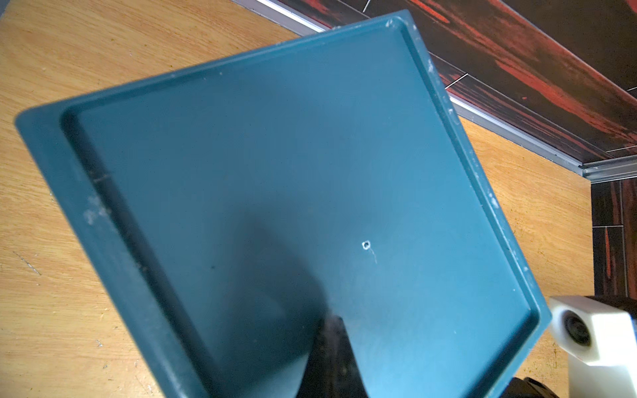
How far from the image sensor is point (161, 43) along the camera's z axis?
29.8 cm

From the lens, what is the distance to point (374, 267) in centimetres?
11.0

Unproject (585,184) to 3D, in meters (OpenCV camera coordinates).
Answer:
(0.709, -0.040, 0.598)

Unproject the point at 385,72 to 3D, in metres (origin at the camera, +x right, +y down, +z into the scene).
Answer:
(0.035, -0.068, 0.126)

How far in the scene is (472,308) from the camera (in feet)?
0.41

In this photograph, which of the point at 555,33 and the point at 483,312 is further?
the point at 555,33

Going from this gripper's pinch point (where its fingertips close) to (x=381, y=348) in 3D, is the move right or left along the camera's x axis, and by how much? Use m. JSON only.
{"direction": "right", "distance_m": 0.028}

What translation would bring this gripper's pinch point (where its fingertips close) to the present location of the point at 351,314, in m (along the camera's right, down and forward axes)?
(0.013, 0.000, 0.009)

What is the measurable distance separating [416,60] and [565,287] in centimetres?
68.8

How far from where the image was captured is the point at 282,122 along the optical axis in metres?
0.10

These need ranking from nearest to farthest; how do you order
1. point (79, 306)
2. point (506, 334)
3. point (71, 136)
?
point (71, 136)
point (506, 334)
point (79, 306)

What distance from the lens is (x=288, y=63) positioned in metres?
0.11

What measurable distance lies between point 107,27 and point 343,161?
376mm

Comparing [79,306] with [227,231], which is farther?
[79,306]

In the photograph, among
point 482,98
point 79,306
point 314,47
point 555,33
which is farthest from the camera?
point 482,98

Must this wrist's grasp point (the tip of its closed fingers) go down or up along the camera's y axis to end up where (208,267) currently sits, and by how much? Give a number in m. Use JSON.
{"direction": "up", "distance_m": 0.025}

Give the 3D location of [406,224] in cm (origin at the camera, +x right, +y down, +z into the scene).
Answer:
(4.5, 1.2, 11.9)

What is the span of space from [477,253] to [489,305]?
0.03 meters

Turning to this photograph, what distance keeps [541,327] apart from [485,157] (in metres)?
0.43

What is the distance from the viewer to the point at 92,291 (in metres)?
0.24

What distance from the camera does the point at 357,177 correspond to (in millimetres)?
114

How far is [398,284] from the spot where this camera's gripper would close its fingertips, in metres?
0.04

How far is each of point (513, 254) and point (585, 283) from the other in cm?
68.1

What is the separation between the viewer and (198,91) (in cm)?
9.3

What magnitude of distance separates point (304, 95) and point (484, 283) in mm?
141

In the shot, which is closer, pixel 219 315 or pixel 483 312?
pixel 219 315

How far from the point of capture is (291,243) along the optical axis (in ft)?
0.33
